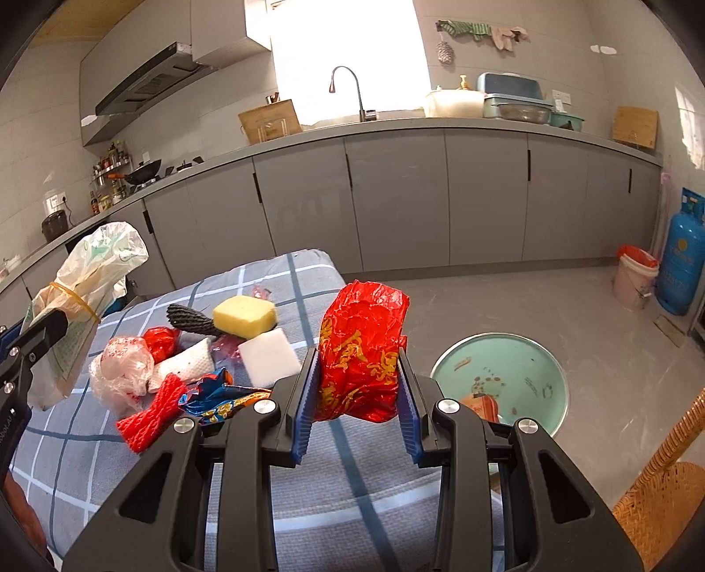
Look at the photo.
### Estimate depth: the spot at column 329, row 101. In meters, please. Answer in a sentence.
The spot at column 329, row 101 has a depth from the camera of 1.37 meters.

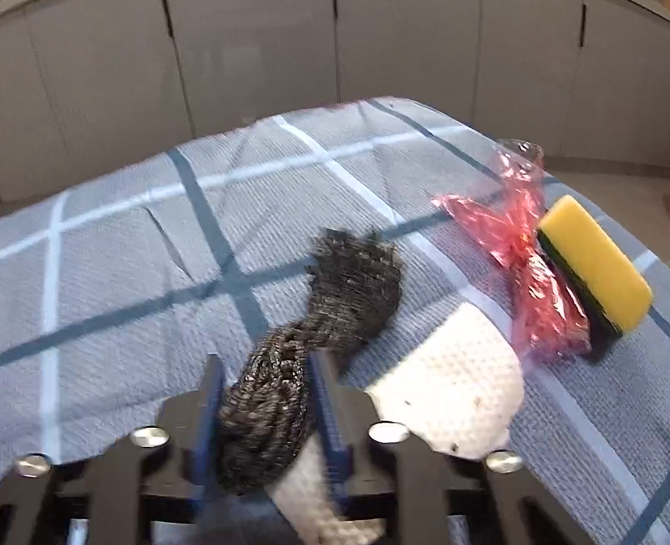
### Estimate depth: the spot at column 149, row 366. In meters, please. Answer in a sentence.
The spot at column 149, row 366 has a depth from the camera of 0.15 meters.

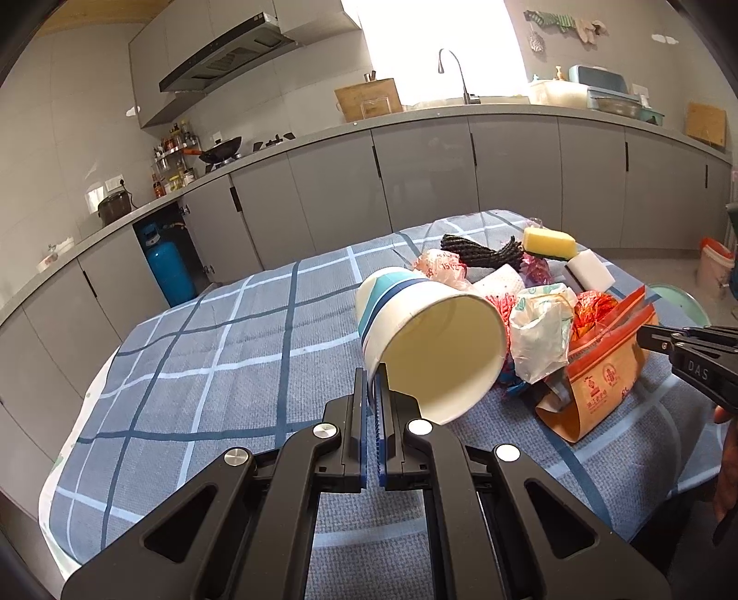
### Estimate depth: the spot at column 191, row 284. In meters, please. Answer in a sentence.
The spot at column 191, row 284 has a depth from the camera of 1.69 meters.

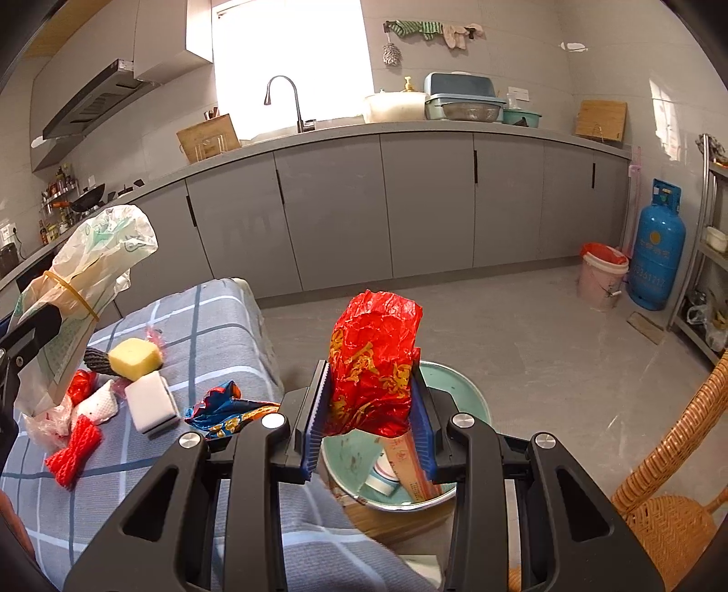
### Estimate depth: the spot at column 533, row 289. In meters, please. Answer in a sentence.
The spot at column 533, row 289 has a depth from the camera of 1.23 meters.

